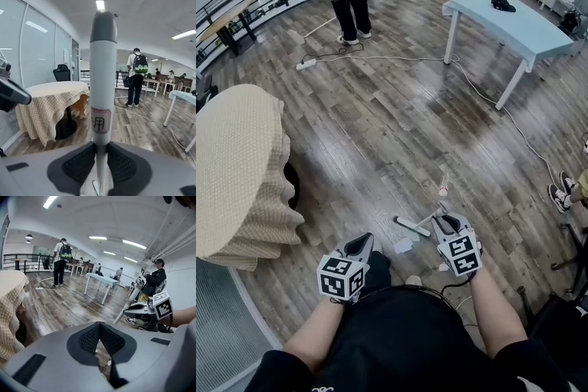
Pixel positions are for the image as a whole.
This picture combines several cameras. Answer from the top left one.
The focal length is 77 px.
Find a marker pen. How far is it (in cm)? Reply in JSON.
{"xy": [103, 72], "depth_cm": 6.6}
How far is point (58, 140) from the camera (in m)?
1.02
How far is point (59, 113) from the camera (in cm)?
66.7
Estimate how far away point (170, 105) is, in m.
2.37
